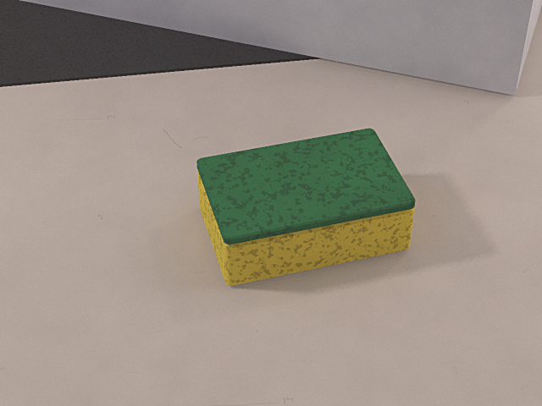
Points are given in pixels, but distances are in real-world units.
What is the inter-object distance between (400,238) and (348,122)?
133 mm

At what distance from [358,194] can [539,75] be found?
9.20 inches

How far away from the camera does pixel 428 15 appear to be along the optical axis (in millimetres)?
708

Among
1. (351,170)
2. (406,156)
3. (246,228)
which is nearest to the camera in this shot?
(246,228)

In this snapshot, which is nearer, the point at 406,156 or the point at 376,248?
the point at 376,248

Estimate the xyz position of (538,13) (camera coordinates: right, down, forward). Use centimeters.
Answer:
(20.8, -14.7, 79.2)

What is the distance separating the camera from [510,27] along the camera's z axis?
69.3cm

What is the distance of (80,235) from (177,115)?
0.13 meters

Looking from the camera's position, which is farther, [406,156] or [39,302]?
[406,156]

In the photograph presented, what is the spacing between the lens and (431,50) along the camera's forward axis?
0.72 m

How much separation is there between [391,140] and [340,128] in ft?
0.12

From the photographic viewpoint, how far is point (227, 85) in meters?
0.74

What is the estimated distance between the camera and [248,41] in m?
0.77

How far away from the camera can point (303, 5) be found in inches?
29.03

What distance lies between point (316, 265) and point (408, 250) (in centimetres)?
5.9

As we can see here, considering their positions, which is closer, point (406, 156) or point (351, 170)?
point (351, 170)

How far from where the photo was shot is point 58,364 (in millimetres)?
546

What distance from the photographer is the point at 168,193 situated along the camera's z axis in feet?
2.13

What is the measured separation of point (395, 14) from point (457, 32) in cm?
4.5

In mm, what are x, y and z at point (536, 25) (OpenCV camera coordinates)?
(208, -139, 799)

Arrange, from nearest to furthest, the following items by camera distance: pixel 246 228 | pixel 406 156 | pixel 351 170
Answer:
pixel 246 228, pixel 351 170, pixel 406 156

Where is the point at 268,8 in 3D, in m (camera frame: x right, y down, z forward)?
(-0.002, -0.143, 0.749)

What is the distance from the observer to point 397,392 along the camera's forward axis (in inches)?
20.94
